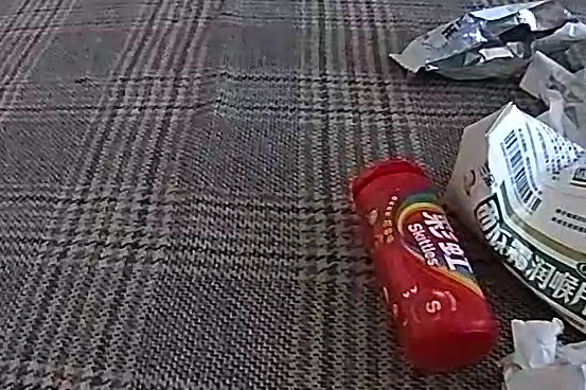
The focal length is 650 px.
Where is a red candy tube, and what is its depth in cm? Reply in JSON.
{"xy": [424, 264], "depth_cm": 24.0}
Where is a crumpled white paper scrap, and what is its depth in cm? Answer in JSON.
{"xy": [565, 386], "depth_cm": 19.6}
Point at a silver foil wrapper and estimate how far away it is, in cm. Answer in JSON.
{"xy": [475, 36], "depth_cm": 35.7}
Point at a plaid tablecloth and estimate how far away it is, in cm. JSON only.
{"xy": [14, 190], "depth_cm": 29.5}
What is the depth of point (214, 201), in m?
0.294
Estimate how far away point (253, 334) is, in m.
0.247
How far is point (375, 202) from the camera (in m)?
0.265
